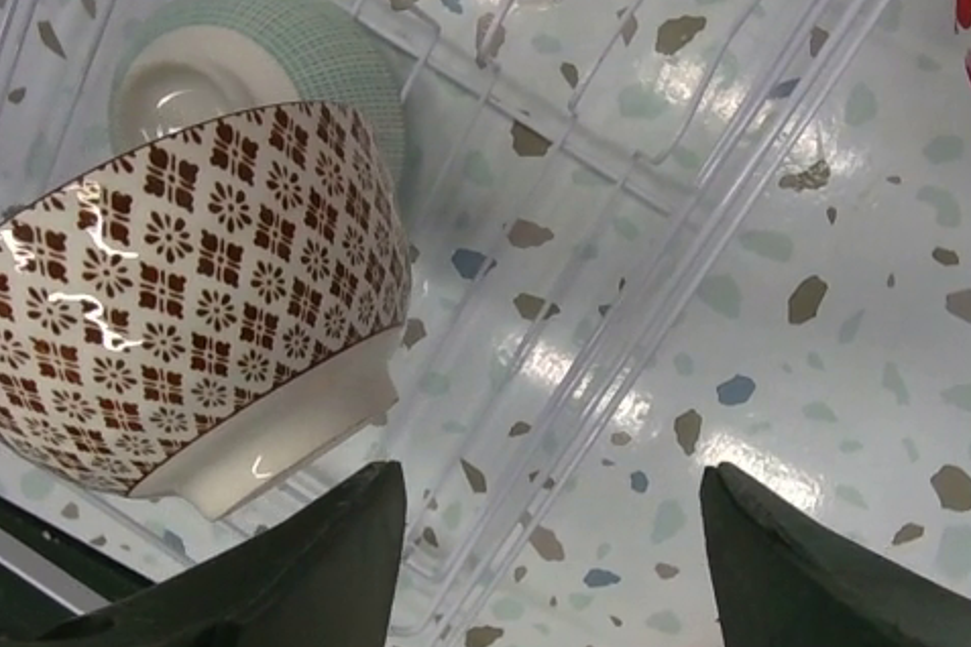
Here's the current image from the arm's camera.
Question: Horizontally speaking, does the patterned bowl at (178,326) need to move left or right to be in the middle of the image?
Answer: Right.

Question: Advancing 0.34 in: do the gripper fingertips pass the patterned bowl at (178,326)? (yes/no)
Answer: No.

